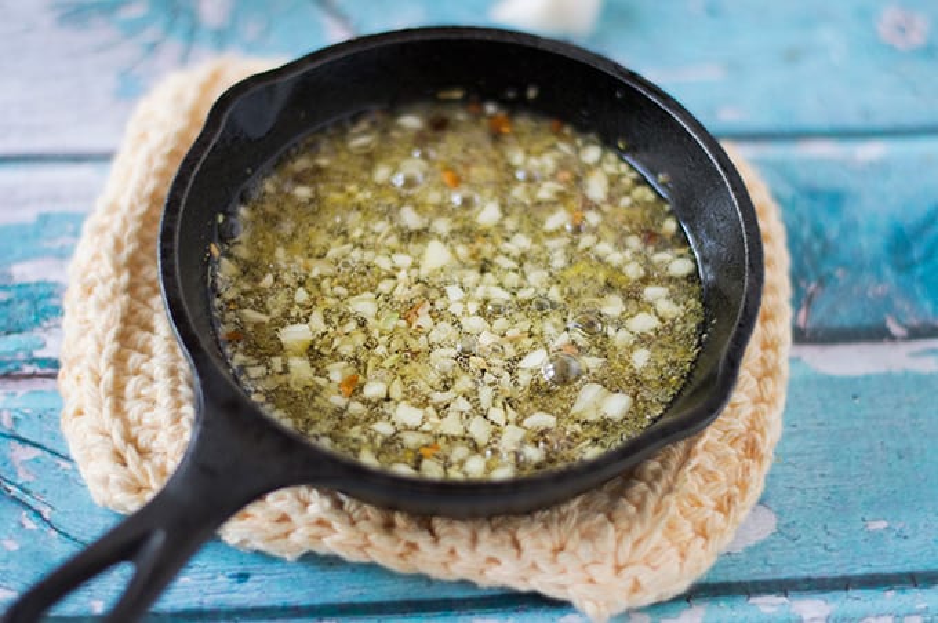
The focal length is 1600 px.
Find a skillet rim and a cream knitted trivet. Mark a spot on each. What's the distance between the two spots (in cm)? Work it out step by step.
Skillet rim: pixel (526, 481), depth ≈ 40.7 cm
Cream knitted trivet: pixel (297, 521), depth ≈ 44.2 cm
Difference across the image ≈ 6.4 cm
Depth difference = 44.2 - 40.7 = 3.5 cm
Straight-line distance = sqrt(difference across the image^2 + depth difference^2) = sqrt(6.4^2 + 3.5^2) = 7.3 cm
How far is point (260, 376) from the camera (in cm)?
46.4
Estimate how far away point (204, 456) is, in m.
0.406
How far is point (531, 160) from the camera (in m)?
0.535
